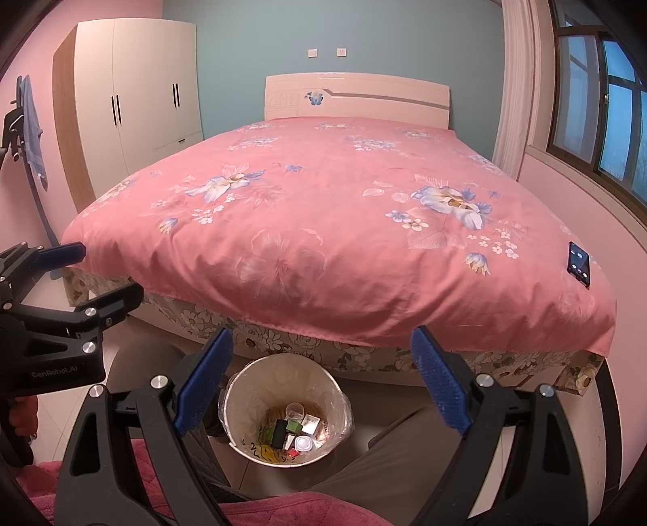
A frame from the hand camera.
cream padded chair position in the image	no cream padded chair visible
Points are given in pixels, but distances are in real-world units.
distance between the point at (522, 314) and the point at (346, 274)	0.33 meters
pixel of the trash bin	(247, 388)
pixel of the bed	(307, 227)
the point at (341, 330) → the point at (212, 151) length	1.09 meters
